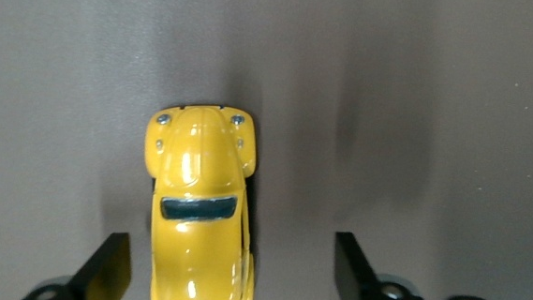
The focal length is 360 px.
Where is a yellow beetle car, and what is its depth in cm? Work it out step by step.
Location: (199, 146)
Edge pixels: (152, 215), (247, 215)
Size in pixels = 247 − 152 = 95 px
Actual size ≈ 3.9 cm
Distance from the camera = focal length × actual size ÷ size in pixels = 360 × 3.9 ÷ 95 = 14.8 cm
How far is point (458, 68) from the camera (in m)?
0.178
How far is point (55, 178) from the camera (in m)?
0.168
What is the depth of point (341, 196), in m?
0.179
